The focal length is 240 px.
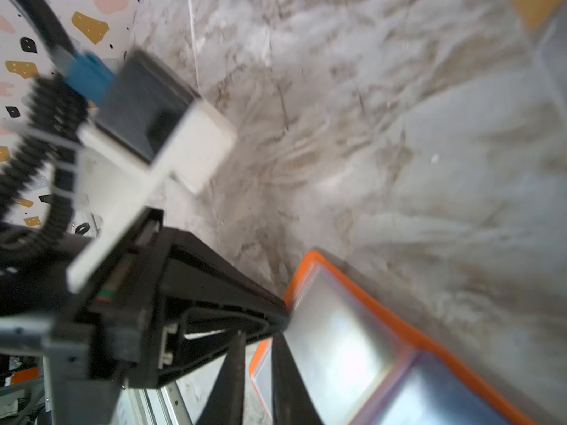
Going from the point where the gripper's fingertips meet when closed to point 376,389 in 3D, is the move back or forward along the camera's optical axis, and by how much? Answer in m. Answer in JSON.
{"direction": "forward", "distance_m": 0.017}

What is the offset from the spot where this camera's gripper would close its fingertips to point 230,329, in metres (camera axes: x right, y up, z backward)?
(-0.022, -0.017, -0.047)

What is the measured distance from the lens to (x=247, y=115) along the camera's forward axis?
197mm

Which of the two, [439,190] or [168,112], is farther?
[439,190]

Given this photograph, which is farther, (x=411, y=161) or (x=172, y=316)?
(x=411, y=161)

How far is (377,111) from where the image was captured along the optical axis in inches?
5.38

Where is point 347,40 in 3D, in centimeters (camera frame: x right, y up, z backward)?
(3.8, 9.9, -15.0)

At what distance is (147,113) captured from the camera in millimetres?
78

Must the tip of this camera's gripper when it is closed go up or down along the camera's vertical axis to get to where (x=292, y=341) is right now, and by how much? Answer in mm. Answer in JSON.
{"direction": "down", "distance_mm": 23}

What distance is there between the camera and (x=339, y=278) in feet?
0.447

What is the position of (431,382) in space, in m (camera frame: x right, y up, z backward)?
(0.059, -0.064, -0.103)

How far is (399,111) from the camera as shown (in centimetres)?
13.0

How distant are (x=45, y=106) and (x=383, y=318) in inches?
6.43

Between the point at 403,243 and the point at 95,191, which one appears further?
the point at 403,243

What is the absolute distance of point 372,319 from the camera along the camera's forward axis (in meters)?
0.120

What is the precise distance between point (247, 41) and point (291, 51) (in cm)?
5.7

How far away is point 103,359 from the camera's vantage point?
0.269 ft

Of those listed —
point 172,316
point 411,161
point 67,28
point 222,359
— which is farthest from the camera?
point 67,28

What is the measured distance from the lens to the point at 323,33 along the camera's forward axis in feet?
0.527

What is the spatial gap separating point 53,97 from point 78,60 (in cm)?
1.6

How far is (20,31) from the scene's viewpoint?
34.7cm

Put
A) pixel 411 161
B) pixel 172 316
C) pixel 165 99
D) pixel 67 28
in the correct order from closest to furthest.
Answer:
pixel 165 99
pixel 172 316
pixel 411 161
pixel 67 28

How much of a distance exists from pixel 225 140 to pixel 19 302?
106 millimetres

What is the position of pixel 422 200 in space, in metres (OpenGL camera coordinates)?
(0.065, 0.006, -0.121)

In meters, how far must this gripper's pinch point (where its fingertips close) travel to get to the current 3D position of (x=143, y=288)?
0.052

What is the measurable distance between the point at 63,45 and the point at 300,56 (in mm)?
137
